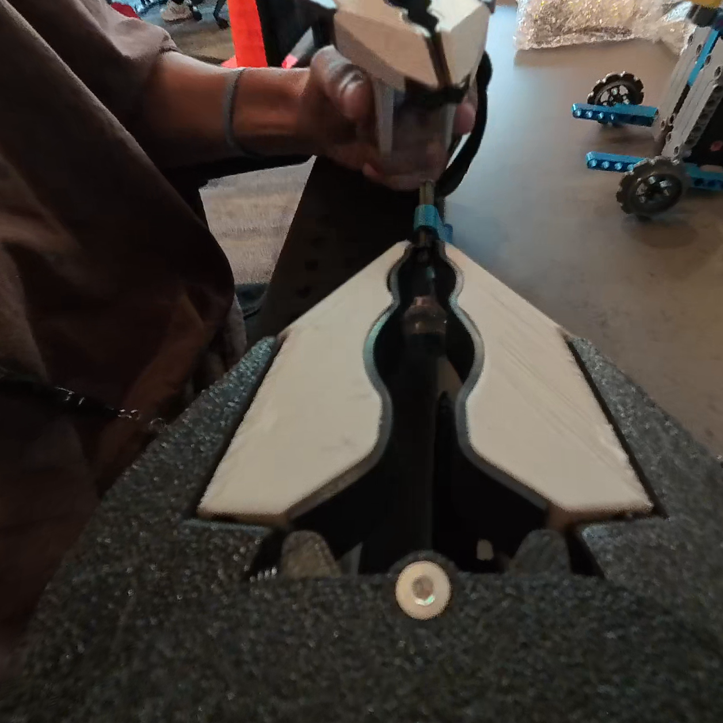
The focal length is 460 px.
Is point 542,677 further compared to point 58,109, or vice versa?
point 58,109

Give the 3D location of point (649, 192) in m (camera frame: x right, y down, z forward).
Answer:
(0.173, -0.101, 0.244)

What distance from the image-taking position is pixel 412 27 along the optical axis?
14.0 cm

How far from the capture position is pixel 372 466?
0.240 ft

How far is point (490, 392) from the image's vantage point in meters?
0.081

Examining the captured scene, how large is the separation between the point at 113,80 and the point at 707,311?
1.319ft

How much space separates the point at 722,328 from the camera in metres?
0.204

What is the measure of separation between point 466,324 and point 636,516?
0.047 metres

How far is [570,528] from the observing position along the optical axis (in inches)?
2.47

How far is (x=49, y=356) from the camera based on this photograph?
0.278m

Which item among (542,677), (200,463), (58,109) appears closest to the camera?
(542,677)

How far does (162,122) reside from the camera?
34.8 centimetres

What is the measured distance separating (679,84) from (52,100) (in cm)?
37.3

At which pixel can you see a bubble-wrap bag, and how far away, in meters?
(588, 4), 0.381 meters

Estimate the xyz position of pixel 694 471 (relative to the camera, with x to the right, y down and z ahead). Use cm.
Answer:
(5.0, 1.6, 6.5)

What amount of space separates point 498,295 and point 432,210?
5.3cm

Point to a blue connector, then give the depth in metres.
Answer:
(428, 220), 0.140 metres

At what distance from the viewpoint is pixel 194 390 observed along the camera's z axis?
0.339m

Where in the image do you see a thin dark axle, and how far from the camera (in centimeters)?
(424,315), 13.0 centimeters

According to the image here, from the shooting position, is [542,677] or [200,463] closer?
[542,677]
